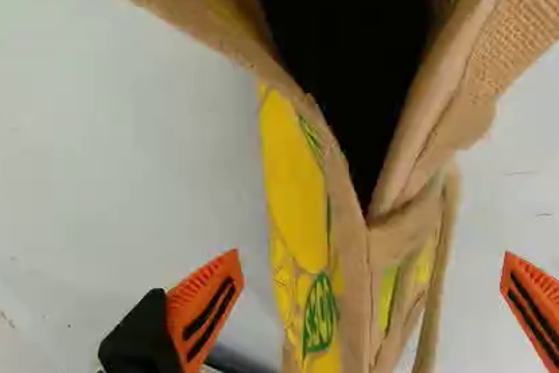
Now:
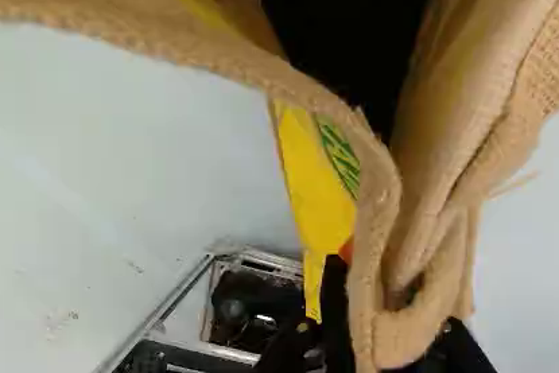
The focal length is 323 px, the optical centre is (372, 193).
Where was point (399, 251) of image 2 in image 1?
moved
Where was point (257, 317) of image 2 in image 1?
out of view
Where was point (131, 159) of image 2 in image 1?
[22, 182]
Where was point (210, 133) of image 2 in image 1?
[151, 179]
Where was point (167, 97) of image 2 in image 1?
[95, 111]
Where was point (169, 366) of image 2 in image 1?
out of view
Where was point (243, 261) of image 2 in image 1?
out of view
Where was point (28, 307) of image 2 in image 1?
out of view
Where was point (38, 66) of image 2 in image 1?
out of view
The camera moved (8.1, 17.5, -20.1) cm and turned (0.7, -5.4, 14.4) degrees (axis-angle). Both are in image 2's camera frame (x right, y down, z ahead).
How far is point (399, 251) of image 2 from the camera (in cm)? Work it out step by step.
Match in image 1: it moved, so can't triangulate
Depth by eye ≈ 9.0 cm
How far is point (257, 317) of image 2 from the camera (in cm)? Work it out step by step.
Match in image 1: out of view, so can't triangulate
Depth by eye ≈ 60.2 cm
